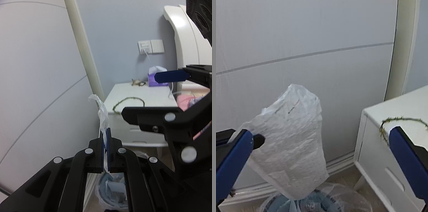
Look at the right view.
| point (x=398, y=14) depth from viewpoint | 53.6 cm |
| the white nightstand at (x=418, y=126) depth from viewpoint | 39.0 cm |
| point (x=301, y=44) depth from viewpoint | 43.2 cm |
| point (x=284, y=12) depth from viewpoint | 36.7 cm |
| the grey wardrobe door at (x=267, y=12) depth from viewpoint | 34.9 cm |
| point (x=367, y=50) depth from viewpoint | 53.7 cm |
